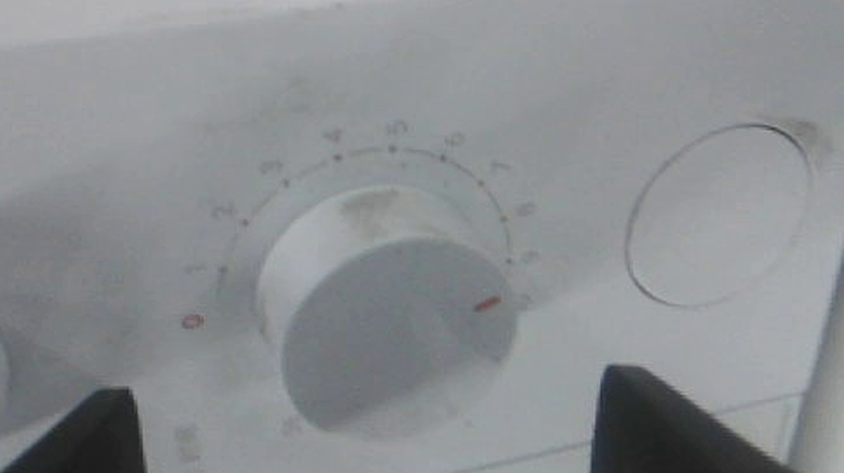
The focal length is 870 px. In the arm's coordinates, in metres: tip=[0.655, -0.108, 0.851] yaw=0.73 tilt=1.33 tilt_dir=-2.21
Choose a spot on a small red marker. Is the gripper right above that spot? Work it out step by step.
Small red marker: pixel (488, 305)
Where the gripper would land: (647, 386)
Offset right in the image ≈ -0.010 m
Offset up in the image ≈ 0.013 m
Image right, in the arm's axes = (cos(yaw), sin(yaw)) = (cos(0.73), sin(0.73)) = (0.745, 0.667)
Image up, in the arm's axes = (-sin(yaw), cos(yaw)) = (-0.667, 0.745)
Move = offset right × image right + offset up × image up = -0.010 × (0.745, 0.667) + 0.013 × (-0.667, 0.745) = (-0.016, 0.003) m
Goal = tip + move = (0.655, -0.108) + (-0.016, 0.003) = (0.639, -0.105) m
Length of the move = √((-0.016)² + 0.003²) = 0.016 m
Lined up (within 0.02 m)? 0.016 < 0.02, so yes
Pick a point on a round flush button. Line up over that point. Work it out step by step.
Round flush button: pixel (719, 218)
Where the gripper would land: (647, 386)
Offset right in the image ≈ -0.023 m (as if seen from straight overhead; perspective puts the point's pixel right of the landing spot)
Offset up in the image ≈ 0.011 m
Image right, in the arm's axes = (cos(yaw), sin(yaw)) = (cos(0.73), sin(0.73)) = (0.745, 0.667)
Image up, in the arm's axes = (-sin(yaw), cos(yaw)) = (-0.667, 0.745)
Move = offset right × image right + offset up × image up = -0.023 × (0.745, 0.667) + 0.011 × (-0.667, 0.745) = (-0.024, -0.007) m
Goal = tip + move = (0.655, -0.108) + (-0.024, -0.007) = (0.631, -0.115) m
Length of the move = √((-0.024)² + (-0.007)²) = 0.025 m
Lined up to begin with (within 0.02 m)? 0.025 ≥ 0.02, so no
